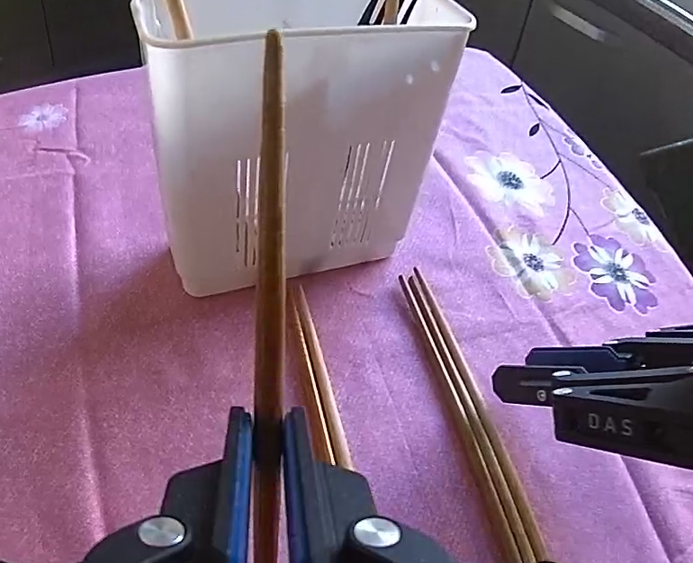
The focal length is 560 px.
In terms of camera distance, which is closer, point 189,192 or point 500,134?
point 189,192

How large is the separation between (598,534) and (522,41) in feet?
2.520

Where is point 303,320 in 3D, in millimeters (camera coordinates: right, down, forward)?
(-23, 21, 301)

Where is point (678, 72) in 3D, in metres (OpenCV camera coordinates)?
(0.465, -0.281, 0.622)

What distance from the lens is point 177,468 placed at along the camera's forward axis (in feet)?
0.784

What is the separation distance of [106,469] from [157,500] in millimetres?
29

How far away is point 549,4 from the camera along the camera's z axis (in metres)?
0.727

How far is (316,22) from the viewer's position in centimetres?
25.4

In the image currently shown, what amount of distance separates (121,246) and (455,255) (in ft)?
0.692

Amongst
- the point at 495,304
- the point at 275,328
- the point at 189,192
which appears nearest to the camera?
the point at 275,328

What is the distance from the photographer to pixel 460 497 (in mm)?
252

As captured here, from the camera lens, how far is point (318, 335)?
11.78 inches

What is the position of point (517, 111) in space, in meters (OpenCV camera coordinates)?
(0.166, -0.159, 0.492)

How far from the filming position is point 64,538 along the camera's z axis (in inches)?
8.04

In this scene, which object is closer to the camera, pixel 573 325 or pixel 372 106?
pixel 372 106

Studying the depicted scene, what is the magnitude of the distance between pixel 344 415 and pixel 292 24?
195mm

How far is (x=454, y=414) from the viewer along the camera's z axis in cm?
27.8

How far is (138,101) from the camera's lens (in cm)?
41.8

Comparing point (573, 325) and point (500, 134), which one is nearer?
point (573, 325)

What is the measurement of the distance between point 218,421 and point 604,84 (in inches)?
29.32

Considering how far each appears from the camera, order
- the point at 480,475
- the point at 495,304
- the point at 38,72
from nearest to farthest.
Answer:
the point at 480,475 < the point at 495,304 < the point at 38,72

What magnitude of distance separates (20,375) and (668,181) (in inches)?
11.93

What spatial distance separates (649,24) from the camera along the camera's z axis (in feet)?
2.031
